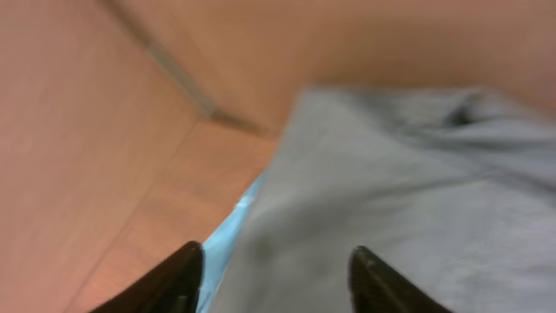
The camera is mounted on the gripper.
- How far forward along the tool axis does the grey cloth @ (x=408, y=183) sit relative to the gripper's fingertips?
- ~8.5 cm
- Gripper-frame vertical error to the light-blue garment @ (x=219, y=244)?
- down by 9.9 cm
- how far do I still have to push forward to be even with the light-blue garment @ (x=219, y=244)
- ~11.0 cm
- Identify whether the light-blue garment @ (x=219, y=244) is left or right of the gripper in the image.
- left
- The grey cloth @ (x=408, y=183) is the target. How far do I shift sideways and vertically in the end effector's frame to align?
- right by 8.4 cm / down by 2.3 cm
